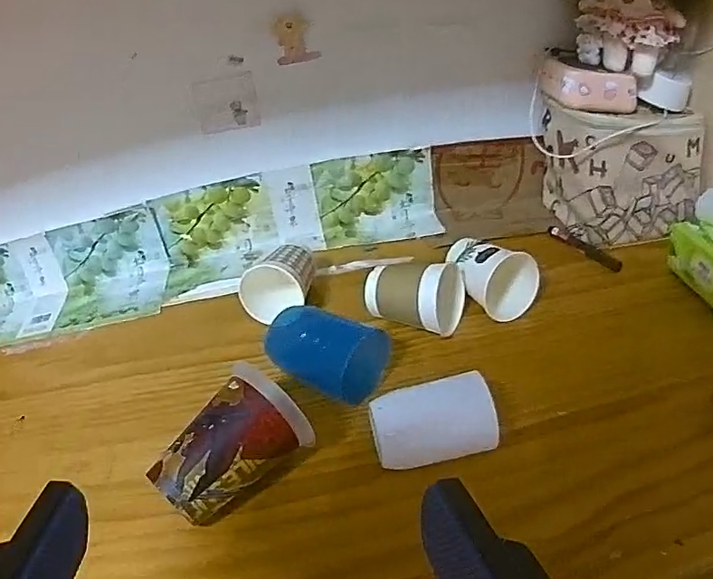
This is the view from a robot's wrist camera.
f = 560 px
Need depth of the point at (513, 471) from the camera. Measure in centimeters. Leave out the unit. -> 41.1
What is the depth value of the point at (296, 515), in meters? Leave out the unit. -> 0.398
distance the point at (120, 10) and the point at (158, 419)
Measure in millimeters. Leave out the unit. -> 459
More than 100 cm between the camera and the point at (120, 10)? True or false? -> False.
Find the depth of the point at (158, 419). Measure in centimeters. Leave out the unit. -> 49.5
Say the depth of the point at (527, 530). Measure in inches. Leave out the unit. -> 14.4
